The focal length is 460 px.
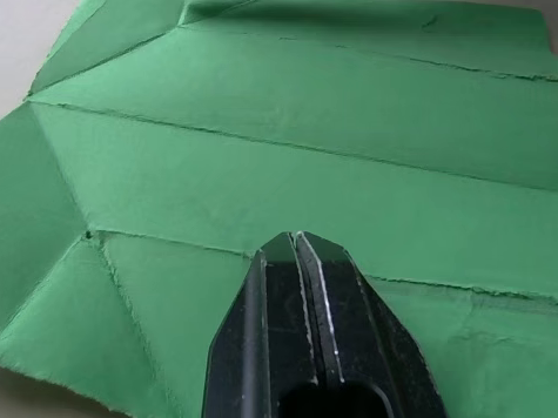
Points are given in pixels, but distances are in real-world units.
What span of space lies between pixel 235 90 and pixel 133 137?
0.03 m

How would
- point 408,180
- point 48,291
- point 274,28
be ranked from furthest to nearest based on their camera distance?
point 274,28 → point 408,180 → point 48,291

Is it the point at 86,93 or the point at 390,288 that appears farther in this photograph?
the point at 86,93

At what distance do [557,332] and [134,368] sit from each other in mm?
82

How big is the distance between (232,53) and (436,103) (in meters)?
0.06

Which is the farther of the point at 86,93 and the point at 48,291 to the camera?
the point at 86,93

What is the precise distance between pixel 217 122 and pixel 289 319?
7.5 centimetres

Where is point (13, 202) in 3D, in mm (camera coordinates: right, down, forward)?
(-61, -2, 104)

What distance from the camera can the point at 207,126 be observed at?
0.412 feet

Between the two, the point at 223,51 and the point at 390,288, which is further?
the point at 223,51

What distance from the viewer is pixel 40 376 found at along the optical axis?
0.08 metres

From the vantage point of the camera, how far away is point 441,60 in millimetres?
141

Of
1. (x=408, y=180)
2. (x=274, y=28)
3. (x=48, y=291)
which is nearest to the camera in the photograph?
(x=48, y=291)

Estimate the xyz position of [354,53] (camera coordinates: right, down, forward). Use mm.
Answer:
(23, -48, 145)

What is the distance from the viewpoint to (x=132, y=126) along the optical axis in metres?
0.12

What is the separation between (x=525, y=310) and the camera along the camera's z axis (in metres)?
0.10

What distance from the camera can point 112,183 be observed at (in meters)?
0.11

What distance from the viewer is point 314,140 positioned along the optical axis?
12.4 centimetres

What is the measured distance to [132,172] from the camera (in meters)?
0.12

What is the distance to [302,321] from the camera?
0.212ft

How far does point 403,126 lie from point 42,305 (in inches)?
3.84

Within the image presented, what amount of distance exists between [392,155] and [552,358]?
0.06 meters

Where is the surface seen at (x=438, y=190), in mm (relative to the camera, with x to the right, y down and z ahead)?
(38, -4, 113)
